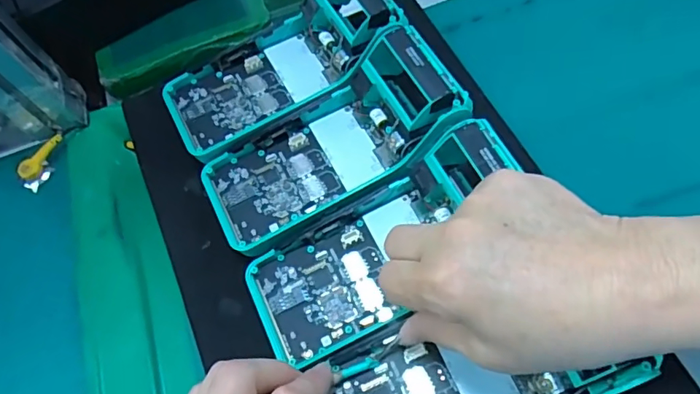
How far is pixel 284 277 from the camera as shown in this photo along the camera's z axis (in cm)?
32.5

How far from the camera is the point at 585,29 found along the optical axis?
0.411 m

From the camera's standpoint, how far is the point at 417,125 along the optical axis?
0.315 meters

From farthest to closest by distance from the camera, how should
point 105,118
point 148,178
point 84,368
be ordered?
point 105,118 → point 148,178 → point 84,368

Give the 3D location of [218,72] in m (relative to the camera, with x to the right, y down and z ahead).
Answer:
(-0.100, -0.095, 0.395)

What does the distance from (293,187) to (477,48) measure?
18.6 cm

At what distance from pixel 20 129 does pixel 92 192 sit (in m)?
0.082

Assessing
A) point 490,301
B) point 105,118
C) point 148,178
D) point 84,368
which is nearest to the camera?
point 490,301

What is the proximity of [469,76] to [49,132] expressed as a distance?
1.091ft

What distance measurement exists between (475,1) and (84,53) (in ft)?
1.057

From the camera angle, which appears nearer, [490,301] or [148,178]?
[490,301]

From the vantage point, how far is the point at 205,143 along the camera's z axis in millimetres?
366

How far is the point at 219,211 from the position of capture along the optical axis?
0.344 meters

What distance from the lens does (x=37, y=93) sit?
14.93 inches

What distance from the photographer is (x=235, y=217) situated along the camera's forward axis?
34.3 cm

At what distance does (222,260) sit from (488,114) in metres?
0.214

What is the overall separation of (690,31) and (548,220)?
0.297 m

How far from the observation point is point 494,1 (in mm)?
425

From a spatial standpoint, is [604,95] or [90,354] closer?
[90,354]

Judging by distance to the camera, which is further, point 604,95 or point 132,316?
point 604,95

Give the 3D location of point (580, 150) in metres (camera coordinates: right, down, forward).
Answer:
(0.161, -0.032, 0.362)

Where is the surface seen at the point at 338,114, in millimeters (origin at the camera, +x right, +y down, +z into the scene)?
(-8, -59, 372)

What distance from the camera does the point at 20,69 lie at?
1.179 feet
